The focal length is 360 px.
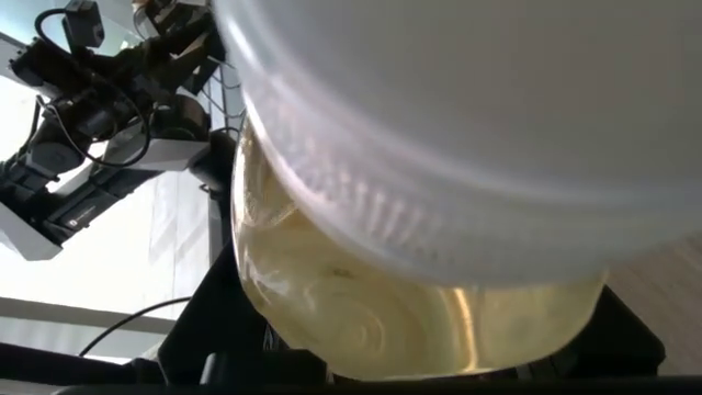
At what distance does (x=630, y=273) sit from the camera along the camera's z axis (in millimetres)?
337

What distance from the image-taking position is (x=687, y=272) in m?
0.31

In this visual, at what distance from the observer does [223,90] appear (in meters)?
3.01

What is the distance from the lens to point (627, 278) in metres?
0.34

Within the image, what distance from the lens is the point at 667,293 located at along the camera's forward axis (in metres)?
0.32

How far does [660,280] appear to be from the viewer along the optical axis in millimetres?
321

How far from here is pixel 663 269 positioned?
323 millimetres
